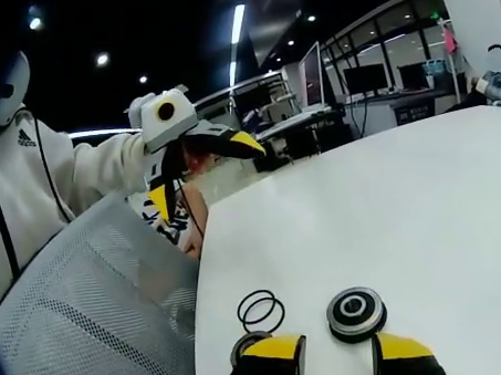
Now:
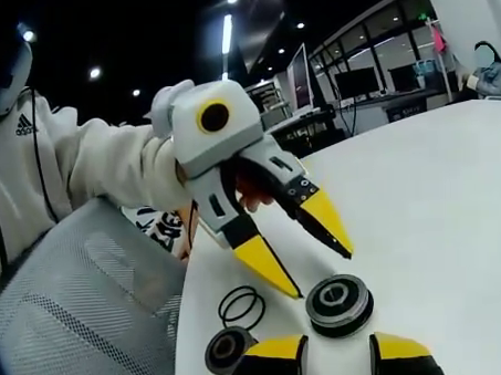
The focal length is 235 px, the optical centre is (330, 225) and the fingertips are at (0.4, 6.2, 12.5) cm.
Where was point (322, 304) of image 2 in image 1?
[342, 314]
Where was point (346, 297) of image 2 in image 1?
[364, 308]
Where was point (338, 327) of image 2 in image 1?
[357, 335]
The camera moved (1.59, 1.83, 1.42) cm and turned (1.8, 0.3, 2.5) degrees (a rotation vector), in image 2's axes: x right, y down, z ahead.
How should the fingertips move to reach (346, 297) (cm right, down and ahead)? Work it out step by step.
Match in image 1: (364, 308)
Lens distortion: too large to triangulate
Depth ≈ 14.0 cm
Right of the camera = (x − centre x) × depth ÷ focal length = (346 − 330) × 14.0 ÷ 235 = 1.0 cm
Down from the camera = (y − centre y) × depth ÷ focal length = (297 − 225) × 14.0 ÷ 235 = 4.3 cm
Offset = (right, down, depth) − fingertips = (1.0, 4.3, 14.0) − (0.4, 6.2, 12.5) = (0.6, -1.9, 1.5) cm
Would closing now pinch that exact spot? maybe
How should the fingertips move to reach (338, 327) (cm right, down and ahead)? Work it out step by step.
Match in image 1: (357, 335)
Lens distortion: too large to triangulate
Depth ≈ 13.2 cm
Right of the camera ≈ 0.5 cm
Down from the camera ≈ 6.2 cm
Offset = (right, down, depth) − fingertips = (0.5, 6.2, 13.2) − (0.4, 6.2, 12.5) = (0.1, 0.0, 0.7) cm
Would closing now pinch that exact spot? maybe
